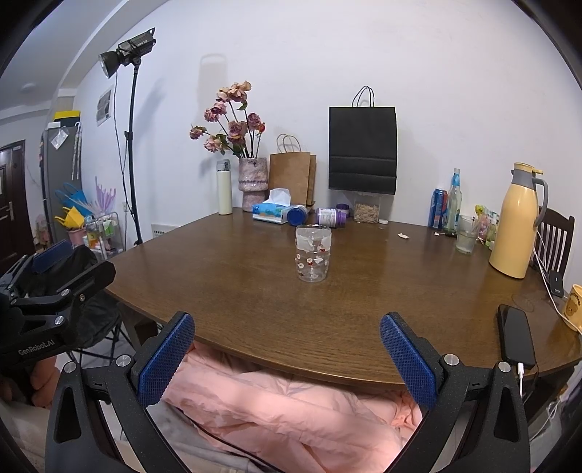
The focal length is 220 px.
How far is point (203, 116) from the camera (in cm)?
99.5
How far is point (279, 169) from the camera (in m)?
0.913
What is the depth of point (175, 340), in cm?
8.4
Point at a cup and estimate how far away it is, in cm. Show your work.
Location: (313, 253)
Edge pixels: (312, 282), (313, 225)
Size in the image = √((313 − 312)² + (282 − 225)²) = 57 px
True size ≈ 10.4 cm
Distance = focal length × true size / size in the image = 220 × 10.4 / 57 = 40.1 cm
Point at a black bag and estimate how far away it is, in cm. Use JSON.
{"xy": [363, 151], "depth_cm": 71.1}
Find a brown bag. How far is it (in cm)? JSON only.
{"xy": [293, 175], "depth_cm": 87.9}
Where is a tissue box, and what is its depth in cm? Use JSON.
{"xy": [271, 213], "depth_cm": 78.2}
